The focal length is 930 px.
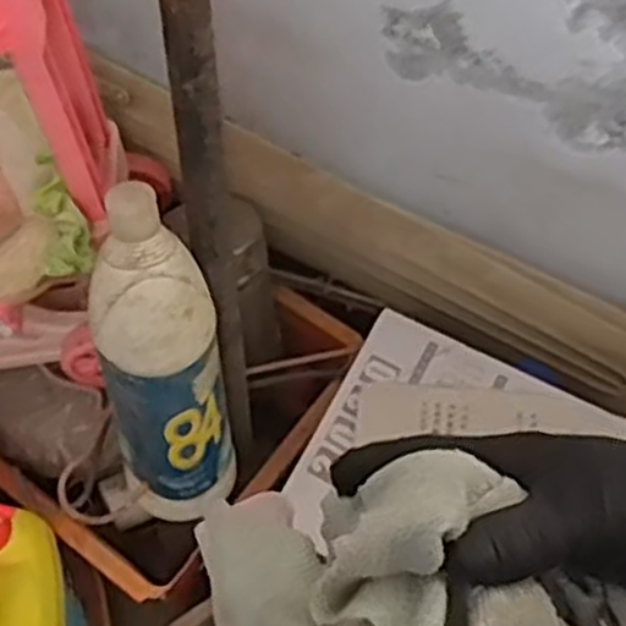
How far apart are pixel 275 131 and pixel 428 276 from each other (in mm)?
144

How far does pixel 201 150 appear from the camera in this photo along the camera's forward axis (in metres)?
0.505

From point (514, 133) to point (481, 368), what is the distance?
165 mm

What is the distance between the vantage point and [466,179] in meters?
0.578

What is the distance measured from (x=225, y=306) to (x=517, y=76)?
0.714 ft

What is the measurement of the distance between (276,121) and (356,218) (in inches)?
3.27

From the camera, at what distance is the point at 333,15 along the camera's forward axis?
51.6 cm

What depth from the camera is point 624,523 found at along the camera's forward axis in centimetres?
31.2

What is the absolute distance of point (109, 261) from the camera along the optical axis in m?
0.500

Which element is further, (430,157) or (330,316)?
(330,316)

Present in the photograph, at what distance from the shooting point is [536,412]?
606mm

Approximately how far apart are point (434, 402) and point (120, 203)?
24.9 cm

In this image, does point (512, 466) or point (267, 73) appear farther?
point (267, 73)

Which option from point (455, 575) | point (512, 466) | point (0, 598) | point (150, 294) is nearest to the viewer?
point (455, 575)

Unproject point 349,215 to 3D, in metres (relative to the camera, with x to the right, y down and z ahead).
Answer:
(0.024, -0.066, 0.633)

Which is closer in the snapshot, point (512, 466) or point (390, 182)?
point (512, 466)

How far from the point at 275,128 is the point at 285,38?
0.082 metres

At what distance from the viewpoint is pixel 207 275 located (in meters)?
0.552

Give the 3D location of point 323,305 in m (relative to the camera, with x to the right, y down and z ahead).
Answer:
(0.008, -0.006, 0.709)

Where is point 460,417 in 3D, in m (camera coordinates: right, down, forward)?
(0.095, 0.068, 0.608)

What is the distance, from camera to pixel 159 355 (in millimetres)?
516

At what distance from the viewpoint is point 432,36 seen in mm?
495

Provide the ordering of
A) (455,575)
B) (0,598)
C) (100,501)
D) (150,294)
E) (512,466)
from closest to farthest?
(455,575)
(512,466)
(150,294)
(0,598)
(100,501)
